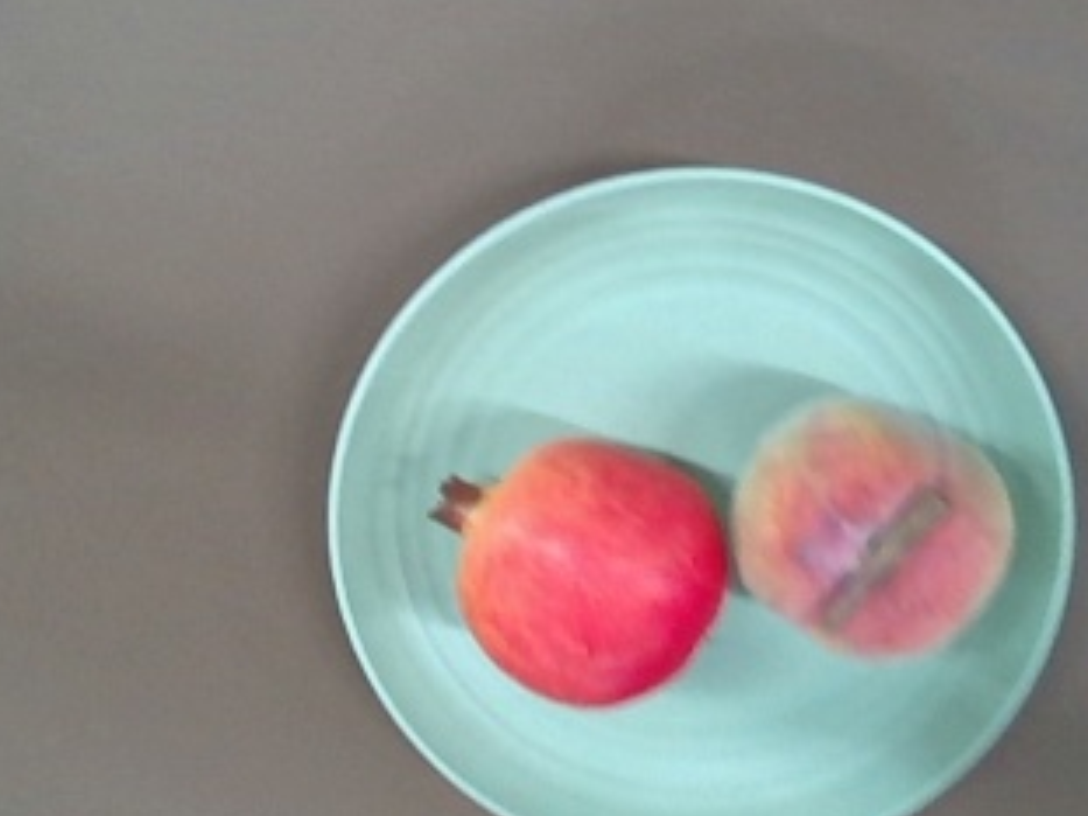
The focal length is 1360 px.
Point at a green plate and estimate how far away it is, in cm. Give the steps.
Pixel: (652, 306)
Edges: (330, 521), (1072, 521)
Size in the image = 1072 - 330 = 742 px
True size ≈ 22.5 cm
Depth = focal length × true size / size in the image = 1360 × 22.5 / 742 = 41.2 cm
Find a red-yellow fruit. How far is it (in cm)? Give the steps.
Pixel: (592, 576)
Edges: (464, 606), (723, 532)
Size in the image = √((723 - 464)² + (606 - 532)²) = 269 px
True size ≈ 7.5 cm
Depth = focal length × true size / size in the image = 1360 × 7.5 / 269 = 37.9 cm
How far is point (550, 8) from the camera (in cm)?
39.7
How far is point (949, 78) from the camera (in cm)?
39.5
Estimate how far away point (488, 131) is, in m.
0.407
